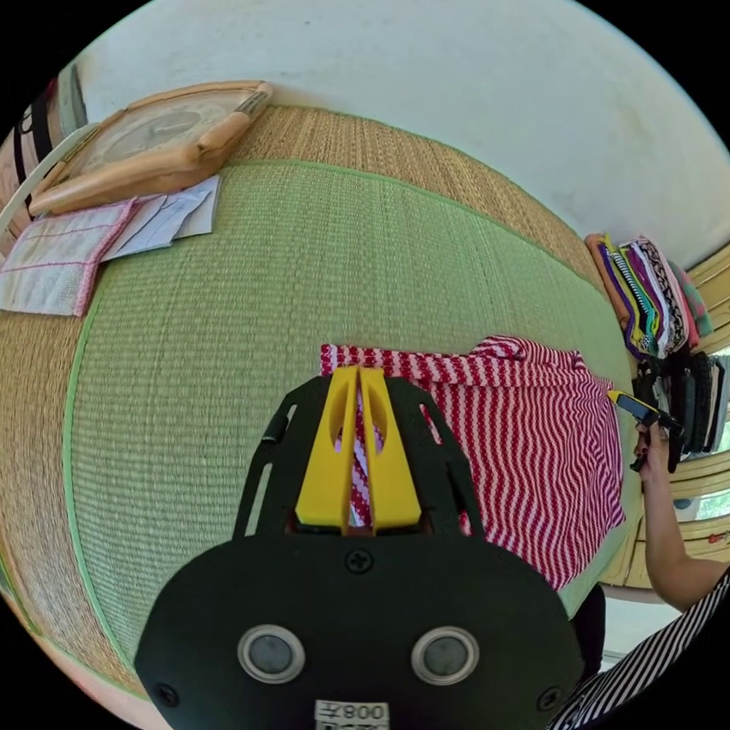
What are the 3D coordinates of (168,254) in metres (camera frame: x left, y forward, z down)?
(0.219, 0.202, -0.126)

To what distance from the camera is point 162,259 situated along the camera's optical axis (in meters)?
0.199

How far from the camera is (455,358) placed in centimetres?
24.9

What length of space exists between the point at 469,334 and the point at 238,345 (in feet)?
0.858

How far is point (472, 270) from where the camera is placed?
328mm

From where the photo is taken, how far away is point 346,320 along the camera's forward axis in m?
0.243

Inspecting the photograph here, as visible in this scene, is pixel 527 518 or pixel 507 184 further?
pixel 507 184

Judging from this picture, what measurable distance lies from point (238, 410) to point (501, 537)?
0.315 m

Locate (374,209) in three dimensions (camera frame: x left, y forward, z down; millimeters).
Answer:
(-14, 303, -219)

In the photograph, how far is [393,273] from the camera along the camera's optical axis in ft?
0.914

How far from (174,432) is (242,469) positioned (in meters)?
0.068

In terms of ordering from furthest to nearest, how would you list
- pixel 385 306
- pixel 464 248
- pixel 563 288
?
pixel 563 288 → pixel 464 248 → pixel 385 306

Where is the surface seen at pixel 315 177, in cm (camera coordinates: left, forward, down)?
(7.0, 29.1, -27.5)

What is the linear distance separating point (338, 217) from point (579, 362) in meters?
0.465

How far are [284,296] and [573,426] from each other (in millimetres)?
456

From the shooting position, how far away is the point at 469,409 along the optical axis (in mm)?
244

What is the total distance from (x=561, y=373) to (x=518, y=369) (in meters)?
0.145

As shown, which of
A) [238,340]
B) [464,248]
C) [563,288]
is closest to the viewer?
[238,340]

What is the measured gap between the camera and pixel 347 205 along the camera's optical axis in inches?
11.44

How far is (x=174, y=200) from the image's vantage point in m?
0.215

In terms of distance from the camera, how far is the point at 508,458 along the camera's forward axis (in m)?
0.244

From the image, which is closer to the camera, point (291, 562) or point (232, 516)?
point (291, 562)

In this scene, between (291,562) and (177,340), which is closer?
(291,562)
